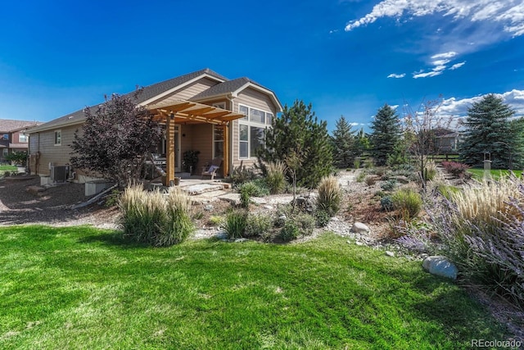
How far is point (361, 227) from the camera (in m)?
5.252
